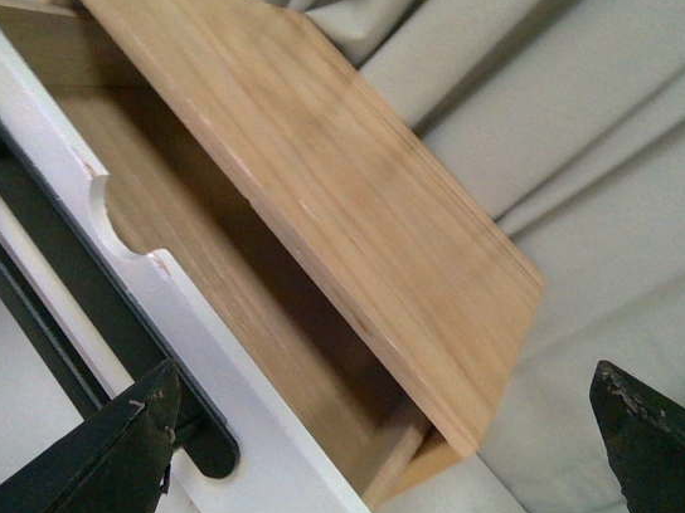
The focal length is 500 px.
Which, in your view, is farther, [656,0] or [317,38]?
[317,38]

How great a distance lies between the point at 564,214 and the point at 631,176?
0.060m

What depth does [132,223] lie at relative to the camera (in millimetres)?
293

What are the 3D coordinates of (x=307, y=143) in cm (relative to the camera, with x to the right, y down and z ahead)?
(-2.2, -7.1, 31.8)

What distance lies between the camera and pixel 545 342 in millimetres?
490

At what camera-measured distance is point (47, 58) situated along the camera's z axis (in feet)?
0.983

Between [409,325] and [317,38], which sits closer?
[409,325]

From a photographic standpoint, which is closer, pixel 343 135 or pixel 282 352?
pixel 282 352

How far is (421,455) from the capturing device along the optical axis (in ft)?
0.799

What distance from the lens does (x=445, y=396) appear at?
0.776 feet

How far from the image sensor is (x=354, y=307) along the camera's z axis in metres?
0.241

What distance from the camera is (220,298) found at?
299mm

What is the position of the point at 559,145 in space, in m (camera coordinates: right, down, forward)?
(0.182, -0.093, 0.421)

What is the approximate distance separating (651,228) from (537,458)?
27.7 cm

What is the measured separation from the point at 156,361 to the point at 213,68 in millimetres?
185

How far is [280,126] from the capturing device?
1.011 feet

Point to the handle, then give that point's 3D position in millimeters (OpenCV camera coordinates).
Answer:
(29,297), at (-121, 16, 191)

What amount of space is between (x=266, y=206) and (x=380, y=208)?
10.1 cm
